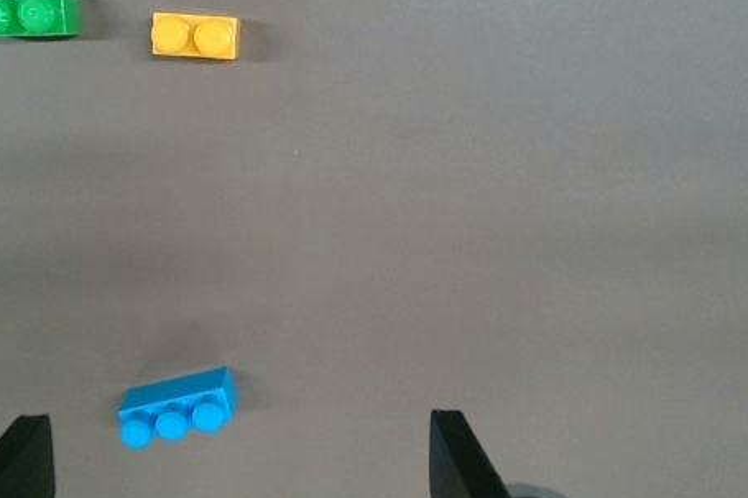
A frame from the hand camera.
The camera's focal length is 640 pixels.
Imagine a barrier running down the left edge of the frame. Which would be nearer to it sideways, the yellow block at (178, 35) or the green plastic brick at (36, 12)?
A: the green plastic brick
B: the yellow block
Answer: A
Would a gripper nudging the green plastic brick at (36, 12) straight to the image's closest side edge push it right or left?
A: right
B: left
Answer: B
Is the right half of the image free of the blue brick at (201, 398)?
A: yes
B: no
Answer: A
